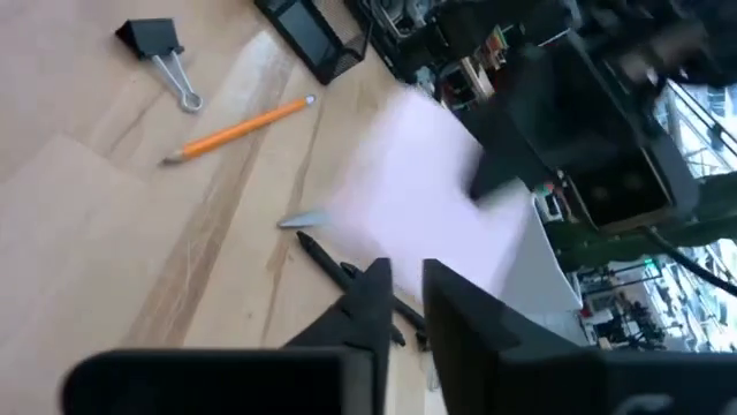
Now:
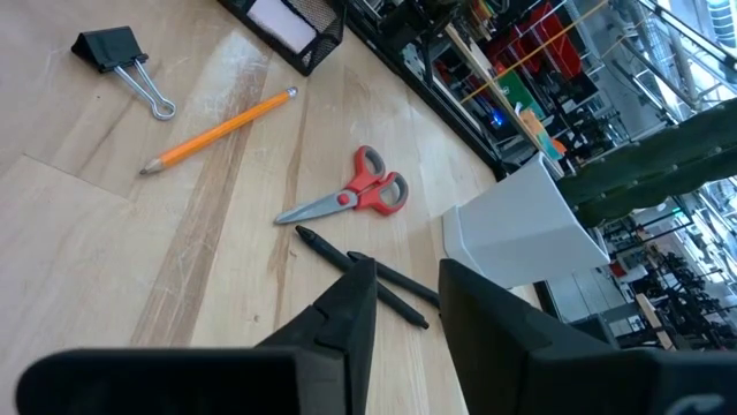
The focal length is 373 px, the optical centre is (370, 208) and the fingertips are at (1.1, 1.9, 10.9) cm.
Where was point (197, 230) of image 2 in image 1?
[207, 223]
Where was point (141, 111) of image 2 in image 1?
[170, 100]
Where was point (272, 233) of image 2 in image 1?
[274, 235]
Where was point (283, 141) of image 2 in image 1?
[296, 146]
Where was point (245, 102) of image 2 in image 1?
[266, 103]
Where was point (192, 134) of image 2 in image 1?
[214, 129]
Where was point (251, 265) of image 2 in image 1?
[252, 264]
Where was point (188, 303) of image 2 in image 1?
[190, 293]
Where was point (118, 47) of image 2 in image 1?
[159, 37]
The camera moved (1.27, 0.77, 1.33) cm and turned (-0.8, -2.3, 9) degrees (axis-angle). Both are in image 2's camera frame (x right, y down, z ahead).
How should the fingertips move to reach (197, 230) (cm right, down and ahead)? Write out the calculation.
Same point in image 1: (207, 223)
Lens distortion: small
With the camera's turn undone = (207, 223) rotated by (0.8, 2.3, -9) degrees = (228, 241)
Shift in x = 228 - 197 = 31 px
Pixels from centre = 228 - 370 = -142 px
Depth = (focal length * move right - pixels from centre * move ahead) / shift = (373 * 1.27 - (-142) * 1.33) / 31 = (473.71 - (-188.86)) / 31 = 662.57 / 31 = 21.4 cm
Right of the camera = (x - centre x) * depth / focal length = (197 - 370) * 21.4 / 373 = -9.9 cm
Down from the camera = (y - centre y) * depth / focal length = (230 - 208) * 21.4 / 373 = 1.3 cm
From the fingertips = (right, down, depth) - fingertips = (-9.9, 1.3, 21.4) - (1.1, 1.9, 10.9) = (-11.0, -0.6, 10.5) cm
Between the fingers? no
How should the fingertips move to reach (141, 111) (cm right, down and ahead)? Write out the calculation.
Same point in image 1: (170, 100)
Lens distortion: small
With the camera's turn undone = (170, 100) rotated by (0.8, 2.3, -9) degrees = (174, 128)
Shift in x = 174 - 141 = 33 px
Pixels from centre = 174 - 370 = -196 px
Depth = (focal length * move right - pixels from centre * move ahead) / shift = (373 * 1.27 - (-196) * 1.33) / 33 = (473.71 - (-260.68)) / 33 = 734.39 / 33 = 22.3 cm
Right of the camera: about -13.9 cm
Down from the camera: about -5.9 cm
From the fingertips = (right, down, depth) - fingertips = (-13.9, -5.9, 22.3) - (1.1, 1.9, 10.9) = (-15.0, -7.8, 11.4) cm
Between the fingers? no
